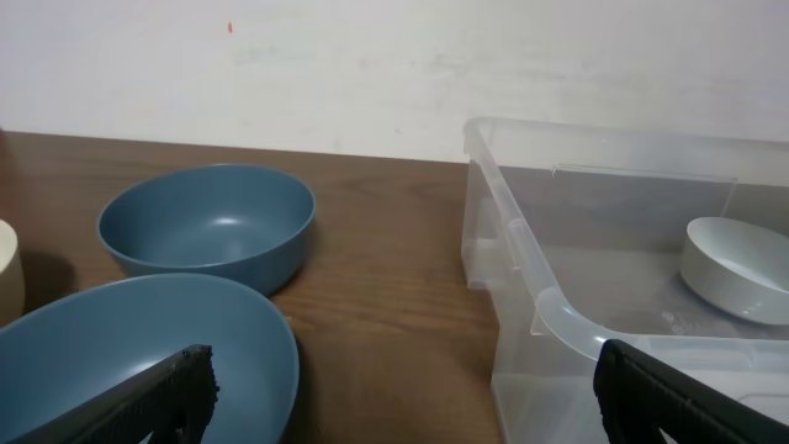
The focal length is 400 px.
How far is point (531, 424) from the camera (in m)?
0.21
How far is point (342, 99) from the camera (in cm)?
57.0
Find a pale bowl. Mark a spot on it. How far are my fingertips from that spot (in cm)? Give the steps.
Where the fingertips would meet: at (392, 364), depth ≈ 9.5 cm
Pale bowl: at (734, 267), depth ≈ 35.6 cm
Ahead = object depth - fingertip depth = 35.6 - 9.5 = 26.1 cm
Right of the fingertips ≈ 30.4 cm
Down from the fingertips ≈ 0.6 cm
Distance = √(ahead² + right² + down²) = √(26.1² + 30.4² + 0.6²) = 40.1 cm
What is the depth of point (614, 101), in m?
0.56
